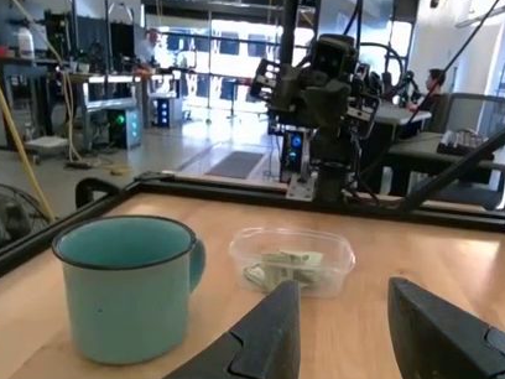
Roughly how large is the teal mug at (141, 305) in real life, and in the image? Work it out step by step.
Actual span ≈ 13.4 cm
Edge pixels: (122, 217), (152, 357)
Apparent span = √((152 − 122)² + (357 − 217)²) = 143 px
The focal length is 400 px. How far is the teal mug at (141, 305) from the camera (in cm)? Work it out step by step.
Depth = focal length × actual span / apparent span = 400 × 13.4 / 143 = 37.5 cm
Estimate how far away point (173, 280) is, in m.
0.328
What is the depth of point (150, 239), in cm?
38.6
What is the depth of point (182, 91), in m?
4.684
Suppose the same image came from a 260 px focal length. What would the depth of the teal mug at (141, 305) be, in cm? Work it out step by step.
Depth = focal length × actual span / apparent span = 260 × 13.4 / 143 = 24.4 cm
